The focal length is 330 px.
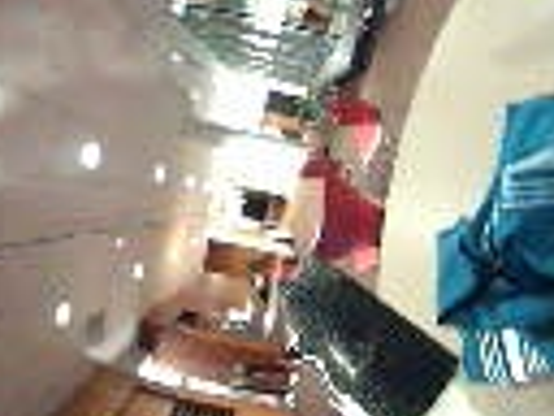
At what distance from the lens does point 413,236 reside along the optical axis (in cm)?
61.7

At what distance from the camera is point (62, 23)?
2283mm

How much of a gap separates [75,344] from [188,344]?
2.281 m

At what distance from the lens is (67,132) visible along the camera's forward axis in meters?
2.878

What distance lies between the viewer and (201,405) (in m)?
4.359

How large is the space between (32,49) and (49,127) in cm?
75.2

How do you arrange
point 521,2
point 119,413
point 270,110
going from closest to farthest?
1. point 521,2
2. point 119,413
3. point 270,110

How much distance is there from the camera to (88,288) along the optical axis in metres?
3.990

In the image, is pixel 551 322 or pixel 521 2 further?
pixel 521 2

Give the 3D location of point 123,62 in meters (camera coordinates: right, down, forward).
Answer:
(-1.829, -1.628, 3.433)

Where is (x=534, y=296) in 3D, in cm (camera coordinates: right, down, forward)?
(20.8, 8.1, 22.2)

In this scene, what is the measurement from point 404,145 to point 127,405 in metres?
4.884

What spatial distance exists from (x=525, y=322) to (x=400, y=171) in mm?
558

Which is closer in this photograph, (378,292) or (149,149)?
(378,292)

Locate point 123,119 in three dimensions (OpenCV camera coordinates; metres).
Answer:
(-1.944, -1.059, 3.849)

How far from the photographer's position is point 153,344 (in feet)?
19.419

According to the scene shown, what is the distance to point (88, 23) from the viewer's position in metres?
2.602

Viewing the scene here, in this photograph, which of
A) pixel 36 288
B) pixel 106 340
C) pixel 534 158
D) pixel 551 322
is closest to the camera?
pixel 534 158

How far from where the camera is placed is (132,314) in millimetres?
5517

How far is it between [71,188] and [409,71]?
357.8 cm

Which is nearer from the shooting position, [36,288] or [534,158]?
[534,158]

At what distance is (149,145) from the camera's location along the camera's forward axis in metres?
4.725

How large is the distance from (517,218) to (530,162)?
43 mm
